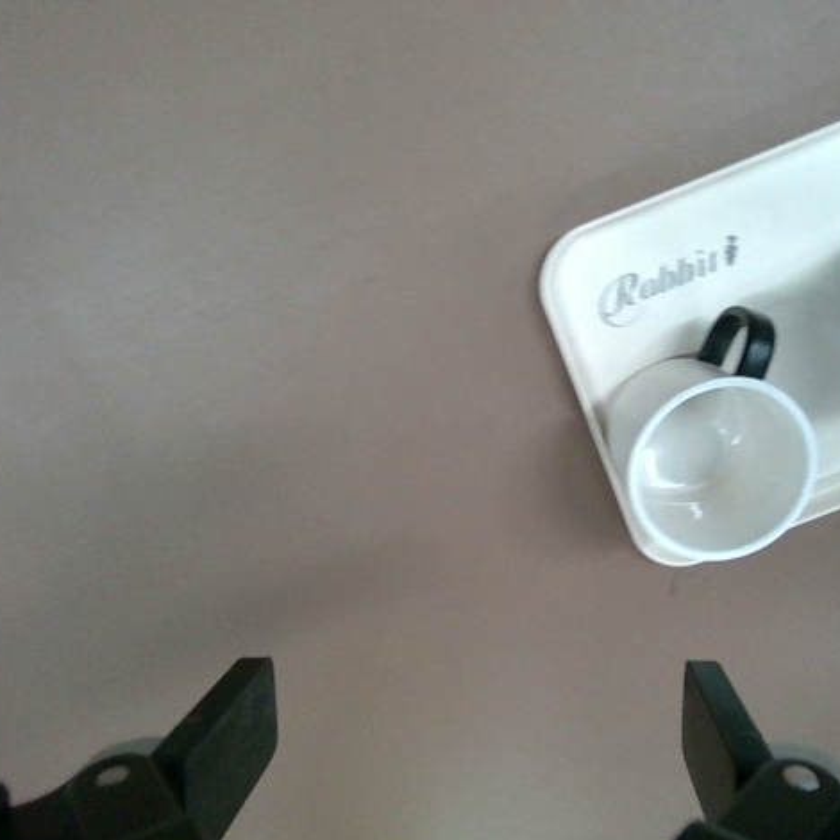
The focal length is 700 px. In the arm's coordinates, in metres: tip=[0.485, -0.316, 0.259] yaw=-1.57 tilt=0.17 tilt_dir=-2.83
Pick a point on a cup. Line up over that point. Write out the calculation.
Cup: at (714, 469)
Spot straight below the gripper: (481, 431)
Offset right in the image ≈ 0.144 m
Offset up in the image ≈ -0.028 m
Image right, in the arm's axes = (cos(yaw), sin(yaw)) = (cos(-1.57), sin(-1.57)) = (0.001, -1.000)
Image up, in the arm's axes = (-sin(yaw), cos(yaw)) = (1.000, 0.001)
Move = offset right × image right + offset up × image up = 0.144 × (0.001, -1.000) + (-0.028) × (1.000, 0.001) = (-0.028, -0.144) m
Goal = tip + move = (0.485, -0.316) + (-0.028, -0.144) = (0.457, -0.460) m
Distance to move = √((-0.028)² + (-0.144)²) = 0.147 m
Lined up to begin with (within 0.02 m)? 0.147 ≥ 0.02, so no
